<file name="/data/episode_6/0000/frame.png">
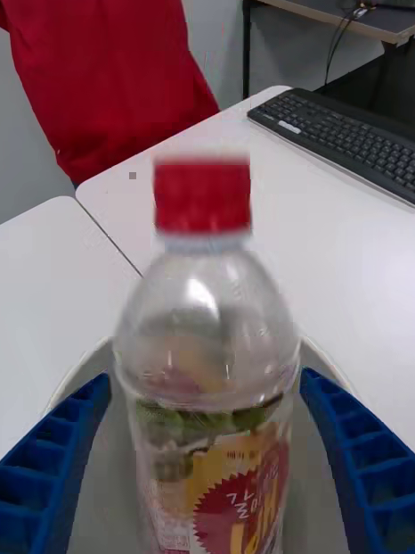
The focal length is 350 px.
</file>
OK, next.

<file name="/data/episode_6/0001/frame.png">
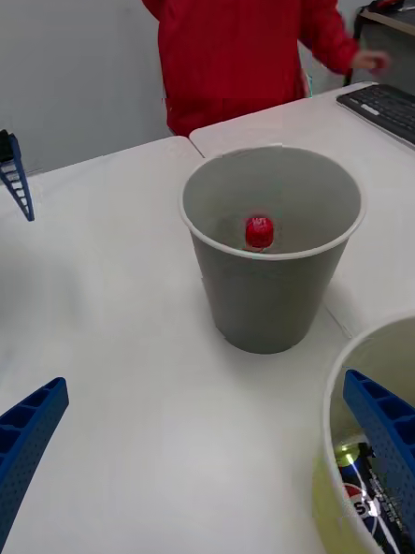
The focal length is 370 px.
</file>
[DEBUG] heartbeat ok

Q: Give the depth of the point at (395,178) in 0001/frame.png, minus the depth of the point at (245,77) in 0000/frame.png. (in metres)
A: -1.137
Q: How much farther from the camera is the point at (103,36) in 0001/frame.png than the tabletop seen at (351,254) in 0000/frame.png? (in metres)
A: 0.846
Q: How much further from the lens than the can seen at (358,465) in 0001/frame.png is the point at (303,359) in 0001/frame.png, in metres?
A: 0.129
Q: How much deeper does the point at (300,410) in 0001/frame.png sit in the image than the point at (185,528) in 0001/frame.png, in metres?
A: 0.078
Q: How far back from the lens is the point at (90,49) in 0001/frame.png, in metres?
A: 1.419
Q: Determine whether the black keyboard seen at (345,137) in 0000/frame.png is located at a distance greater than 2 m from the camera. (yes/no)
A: no
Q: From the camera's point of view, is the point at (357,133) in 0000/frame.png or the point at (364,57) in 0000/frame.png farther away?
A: point at (364,57) in 0000/frame.png
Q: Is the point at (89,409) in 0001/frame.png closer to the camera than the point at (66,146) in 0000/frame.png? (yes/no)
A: yes
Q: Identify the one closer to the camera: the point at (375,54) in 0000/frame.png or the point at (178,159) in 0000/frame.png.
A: point at (178,159) in 0000/frame.png
